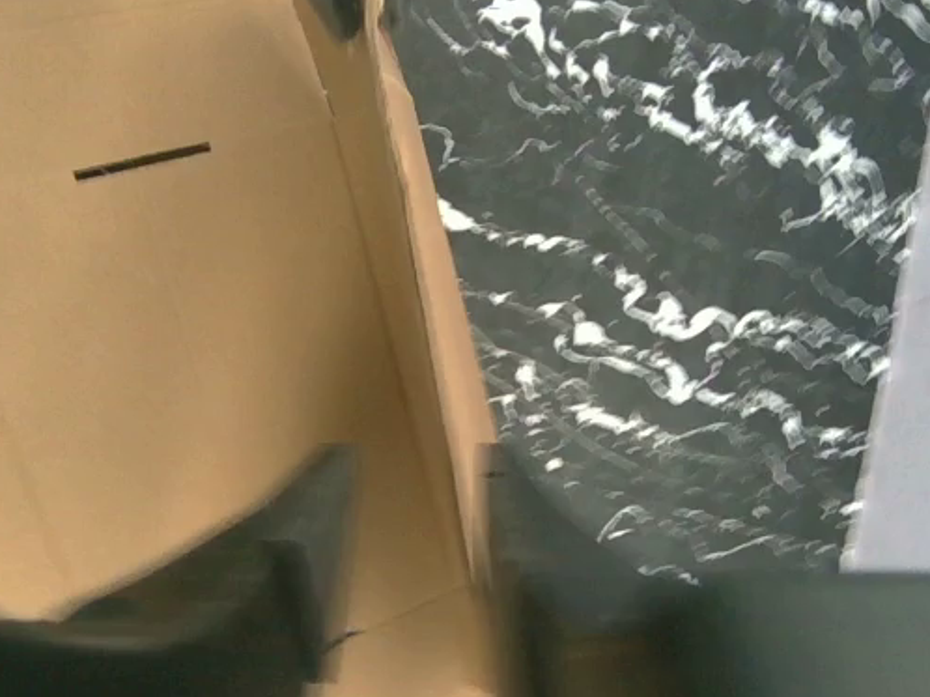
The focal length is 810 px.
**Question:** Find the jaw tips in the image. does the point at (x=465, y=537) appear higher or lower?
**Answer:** lower

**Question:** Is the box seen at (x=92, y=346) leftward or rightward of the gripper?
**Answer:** left

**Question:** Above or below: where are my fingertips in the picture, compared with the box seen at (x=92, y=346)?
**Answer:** below

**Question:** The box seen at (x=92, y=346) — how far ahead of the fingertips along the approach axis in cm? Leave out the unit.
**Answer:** 16.3

